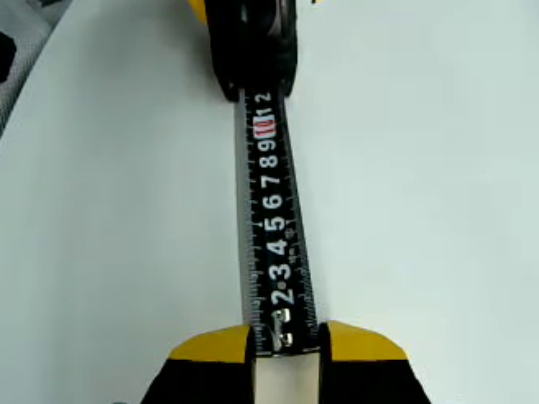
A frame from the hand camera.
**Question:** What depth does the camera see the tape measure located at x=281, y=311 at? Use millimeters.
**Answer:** 116 mm

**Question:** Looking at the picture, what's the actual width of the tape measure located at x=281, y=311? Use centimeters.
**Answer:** 2.4 cm

